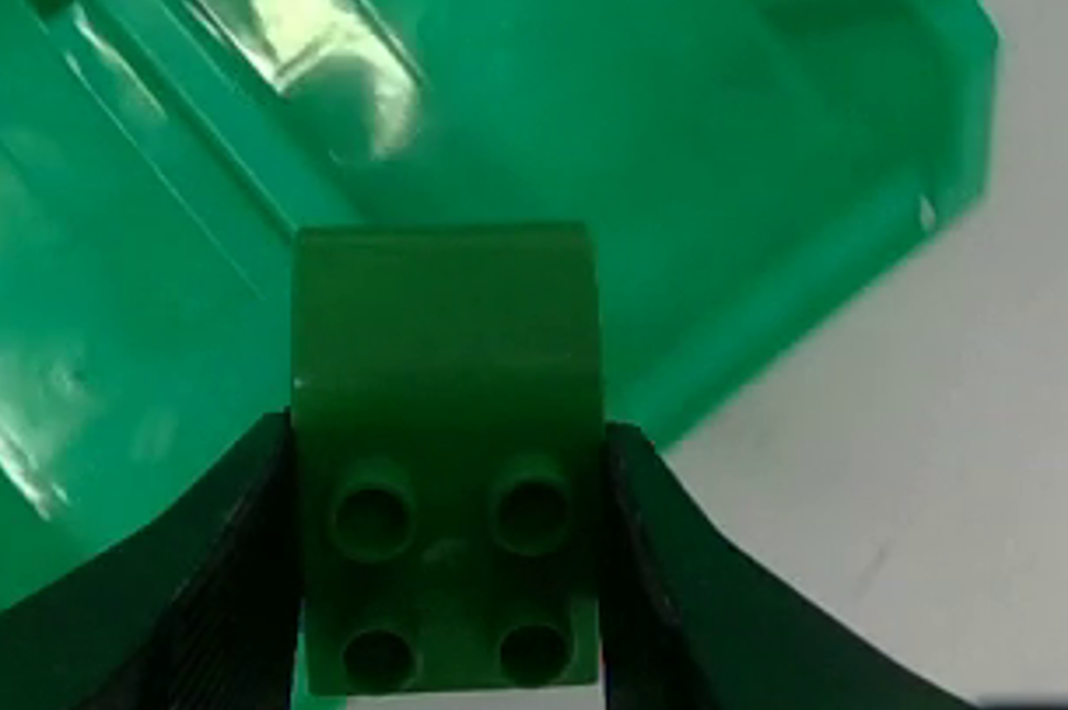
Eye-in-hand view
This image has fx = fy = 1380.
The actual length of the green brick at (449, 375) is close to 0.047 m.
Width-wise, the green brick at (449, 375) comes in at 0.029 m.
